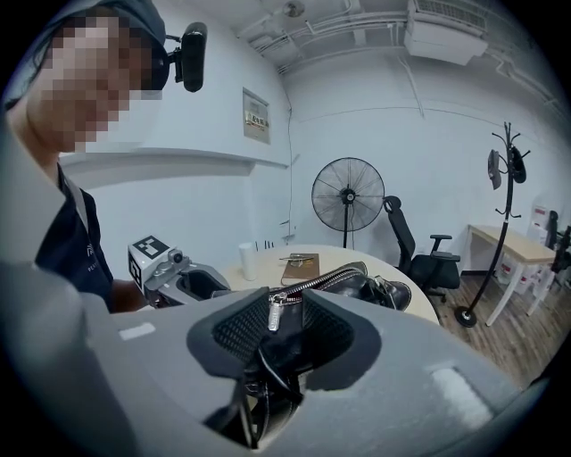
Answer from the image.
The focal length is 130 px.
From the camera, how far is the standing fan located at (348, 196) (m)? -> Roughly 1.253 m
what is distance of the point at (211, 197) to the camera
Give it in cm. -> Roughly 104.2 cm
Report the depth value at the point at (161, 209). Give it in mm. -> Roughly 722 mm
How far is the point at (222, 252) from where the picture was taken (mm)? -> Roughly 1168 mm
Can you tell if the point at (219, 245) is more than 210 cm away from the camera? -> No
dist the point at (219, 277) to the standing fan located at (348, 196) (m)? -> Roughly 1.321 m
